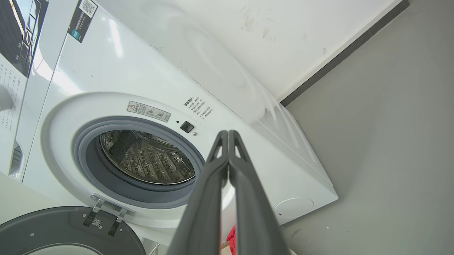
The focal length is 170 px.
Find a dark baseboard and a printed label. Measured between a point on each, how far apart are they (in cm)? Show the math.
Dark baseboard: at (363, 38), depth ≈ 77.4 cm
Printed label: at (139, 108), depth ≈ 35.0 cm
Difference in the image plane ≈ 88.5 cm
Depth difference = 77.4 − 35.0 = 42.4 cm
Total distance = √(difference in the image plane² + depth difference²) = √(88.5² + 42.4²) = 98.1 cm
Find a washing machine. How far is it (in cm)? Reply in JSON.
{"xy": [128, 87], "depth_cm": 30.3}
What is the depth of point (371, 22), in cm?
73.4
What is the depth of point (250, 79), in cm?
70.8
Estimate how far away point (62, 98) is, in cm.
31.9
